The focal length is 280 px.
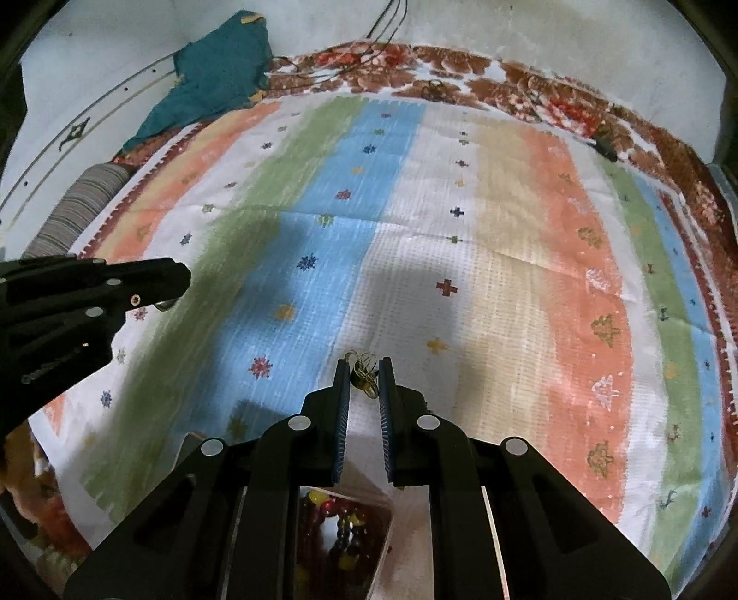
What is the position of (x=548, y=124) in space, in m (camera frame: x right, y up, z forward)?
(0.407, 0.401, 0.452)

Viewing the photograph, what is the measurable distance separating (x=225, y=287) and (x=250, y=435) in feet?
0.514

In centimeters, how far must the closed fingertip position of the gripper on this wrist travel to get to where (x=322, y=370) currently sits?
11.1

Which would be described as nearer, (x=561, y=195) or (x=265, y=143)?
(x=561, y=195)

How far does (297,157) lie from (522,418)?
17.67 inches

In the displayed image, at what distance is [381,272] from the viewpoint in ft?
0.893

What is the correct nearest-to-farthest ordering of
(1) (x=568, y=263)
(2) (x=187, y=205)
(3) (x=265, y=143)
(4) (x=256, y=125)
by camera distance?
(1) (x=568, y=263)
(2) (x=187, y=205)
(3) (x=265, y=143)
(4) (x=256, y=125)

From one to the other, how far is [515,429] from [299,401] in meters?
0.180

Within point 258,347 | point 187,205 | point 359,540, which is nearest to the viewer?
point 359,540

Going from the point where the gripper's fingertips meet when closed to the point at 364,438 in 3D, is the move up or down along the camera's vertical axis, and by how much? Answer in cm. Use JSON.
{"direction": "down", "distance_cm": 6.9}

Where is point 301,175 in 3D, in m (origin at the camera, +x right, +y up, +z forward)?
(-0.095, 0.180, 0.369)

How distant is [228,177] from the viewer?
0.385 m

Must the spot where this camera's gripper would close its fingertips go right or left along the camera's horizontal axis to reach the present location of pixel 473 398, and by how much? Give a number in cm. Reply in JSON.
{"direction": "right", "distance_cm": 8.3}

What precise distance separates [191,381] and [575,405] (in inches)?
14.04

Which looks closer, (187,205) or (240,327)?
(240,327)

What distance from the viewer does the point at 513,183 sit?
33.9 centimetres

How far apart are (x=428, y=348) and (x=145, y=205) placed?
536 mm

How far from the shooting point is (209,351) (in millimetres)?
239

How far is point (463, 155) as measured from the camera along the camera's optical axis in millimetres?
375

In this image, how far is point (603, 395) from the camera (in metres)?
0.193

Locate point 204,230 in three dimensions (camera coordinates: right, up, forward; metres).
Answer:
(-0.217, 0.095, 0.324)

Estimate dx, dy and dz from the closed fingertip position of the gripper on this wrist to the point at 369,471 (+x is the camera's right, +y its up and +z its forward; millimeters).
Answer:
(0, -92, 58)

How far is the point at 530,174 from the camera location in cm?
35.2

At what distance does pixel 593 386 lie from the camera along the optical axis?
0.199m

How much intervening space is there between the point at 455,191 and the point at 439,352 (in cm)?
21.4

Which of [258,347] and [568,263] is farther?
[568,263]

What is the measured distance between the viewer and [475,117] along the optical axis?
0.453m
